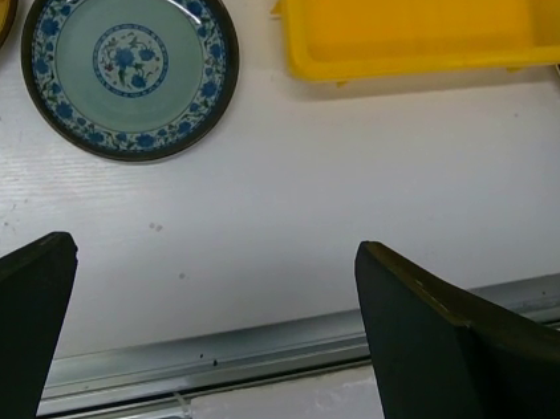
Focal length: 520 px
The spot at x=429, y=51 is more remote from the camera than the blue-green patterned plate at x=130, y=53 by 0.062 m.
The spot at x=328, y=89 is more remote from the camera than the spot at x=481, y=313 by 0.314 m.
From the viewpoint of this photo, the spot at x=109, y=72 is 0.362 m away.
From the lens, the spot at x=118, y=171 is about 0.367 m away.
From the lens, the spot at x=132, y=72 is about 0.366 m away.
